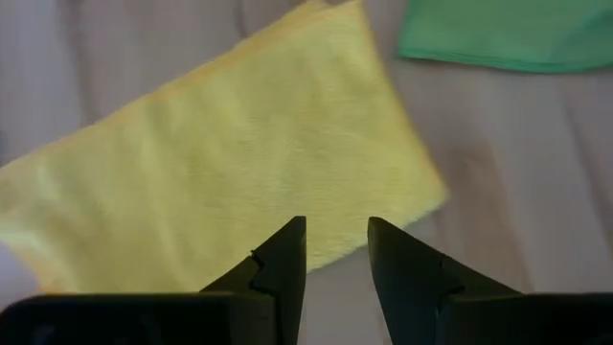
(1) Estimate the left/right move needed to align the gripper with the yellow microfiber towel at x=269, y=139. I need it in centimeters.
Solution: 3.6 cm to the left, approximately.
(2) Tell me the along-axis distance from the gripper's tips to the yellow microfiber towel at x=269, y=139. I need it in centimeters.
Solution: About 9.8 cm.
